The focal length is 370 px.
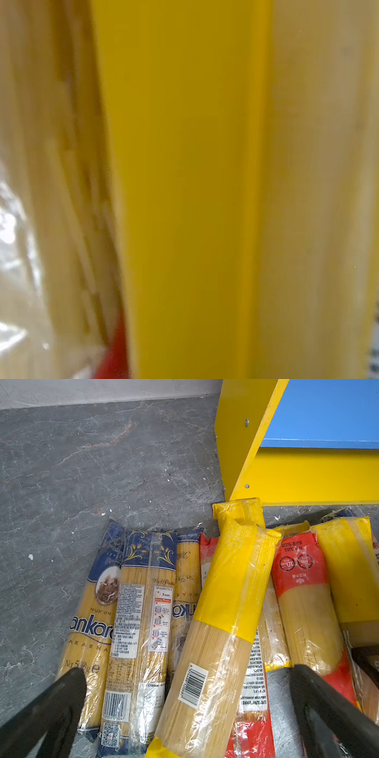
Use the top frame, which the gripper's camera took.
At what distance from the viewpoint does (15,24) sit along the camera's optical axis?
6.8cm

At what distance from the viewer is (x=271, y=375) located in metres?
0.06

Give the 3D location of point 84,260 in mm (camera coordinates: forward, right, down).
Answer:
(85, -23, 14)

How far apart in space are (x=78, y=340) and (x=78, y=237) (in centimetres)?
2.4

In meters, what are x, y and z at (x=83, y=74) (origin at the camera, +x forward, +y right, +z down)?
(0.074, -0.021, -0.022)

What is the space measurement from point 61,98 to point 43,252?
3.0 centimetres

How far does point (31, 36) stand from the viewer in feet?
0.23

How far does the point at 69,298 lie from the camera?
3.38 inches

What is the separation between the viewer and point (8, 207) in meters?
0.08

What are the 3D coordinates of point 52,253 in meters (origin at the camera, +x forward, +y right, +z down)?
(0.081, -0.028, 0.012)

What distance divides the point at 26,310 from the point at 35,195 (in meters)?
0.02

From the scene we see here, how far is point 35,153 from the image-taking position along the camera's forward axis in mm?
75

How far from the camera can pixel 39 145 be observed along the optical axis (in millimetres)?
75

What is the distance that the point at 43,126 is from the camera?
74mm

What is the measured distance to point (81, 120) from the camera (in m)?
0.08
